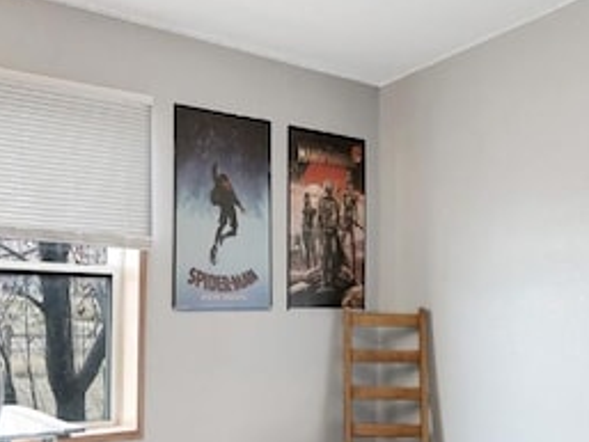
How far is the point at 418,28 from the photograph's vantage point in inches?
149

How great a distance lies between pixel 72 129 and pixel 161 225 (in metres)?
0.58

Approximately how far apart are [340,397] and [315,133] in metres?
1.40

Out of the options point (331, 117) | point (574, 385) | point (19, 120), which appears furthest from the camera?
point (331, 117)

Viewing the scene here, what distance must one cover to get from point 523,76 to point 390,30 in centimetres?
66

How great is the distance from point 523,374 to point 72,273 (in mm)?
2162

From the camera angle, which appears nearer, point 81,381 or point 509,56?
point 81,381

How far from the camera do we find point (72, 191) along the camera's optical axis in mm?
2976

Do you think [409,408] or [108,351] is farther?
[409,408]

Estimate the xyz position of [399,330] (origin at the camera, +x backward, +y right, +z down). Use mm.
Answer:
(-4138, 550, 610)

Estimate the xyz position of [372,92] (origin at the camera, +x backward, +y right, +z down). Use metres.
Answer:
(-4.44, 0.40, -0.70)

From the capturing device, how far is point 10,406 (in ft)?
8.83

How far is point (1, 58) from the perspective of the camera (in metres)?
2.84

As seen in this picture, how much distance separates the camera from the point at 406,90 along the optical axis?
4.34 meters

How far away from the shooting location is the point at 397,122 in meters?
4.36

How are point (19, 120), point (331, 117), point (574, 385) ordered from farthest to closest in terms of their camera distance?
point (331, 117), point (574, 385), point (19, 120)

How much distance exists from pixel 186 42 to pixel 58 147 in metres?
0.88

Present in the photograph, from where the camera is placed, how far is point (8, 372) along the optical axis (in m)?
2.86

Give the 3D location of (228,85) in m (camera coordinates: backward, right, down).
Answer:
(-3.66, -0.34, -0.64)

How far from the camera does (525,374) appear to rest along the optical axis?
12.0 feet

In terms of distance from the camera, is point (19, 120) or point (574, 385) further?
point (574, 385)

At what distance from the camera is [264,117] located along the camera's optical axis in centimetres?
380

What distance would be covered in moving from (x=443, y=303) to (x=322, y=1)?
165cm
